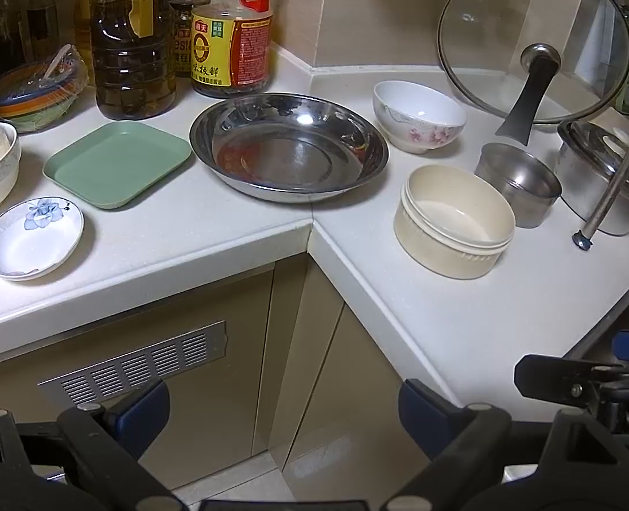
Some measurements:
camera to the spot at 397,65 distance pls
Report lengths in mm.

Estimated at 601 millimeters.

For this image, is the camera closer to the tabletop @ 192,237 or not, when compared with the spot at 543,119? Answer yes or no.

Yes

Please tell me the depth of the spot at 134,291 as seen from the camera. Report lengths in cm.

33.1 centimeters.

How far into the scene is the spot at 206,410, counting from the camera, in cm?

The spot at 206,410 sits about 61.3 centimeters away.

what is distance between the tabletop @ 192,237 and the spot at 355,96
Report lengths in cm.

It's about 35.2 centimeters.

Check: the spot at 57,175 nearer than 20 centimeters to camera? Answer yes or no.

No

